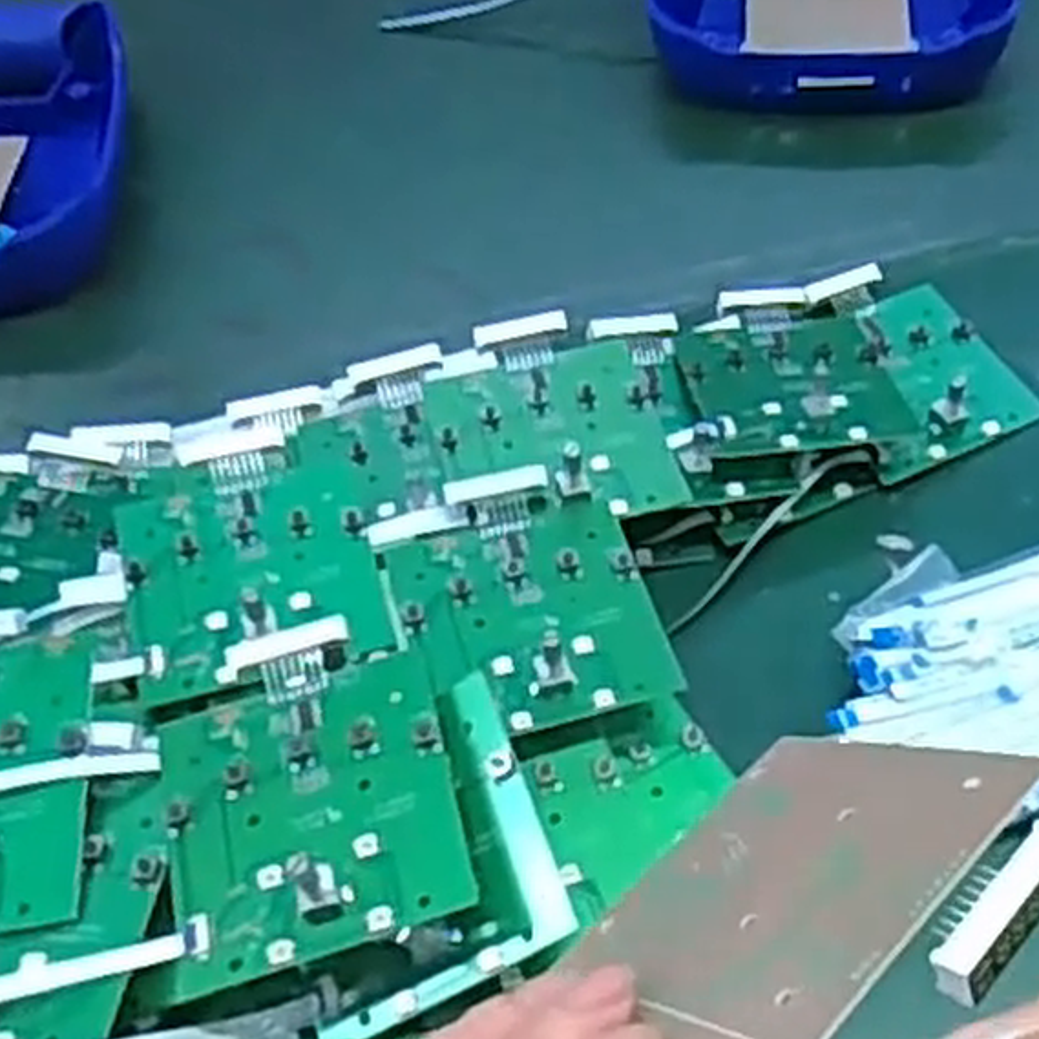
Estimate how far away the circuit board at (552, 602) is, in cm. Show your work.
Edge pixels: (486, 505), (574, 723)
Actual size ≈ 7.3 cm
Size in pixels = √((574 - 486)² + (723 - 505)²) = 235 px
Focal length ≈ 1440 px
Depth = focal length × actual size / size in pixels = 1440 × 7.3 / 235 = 44.7 cm
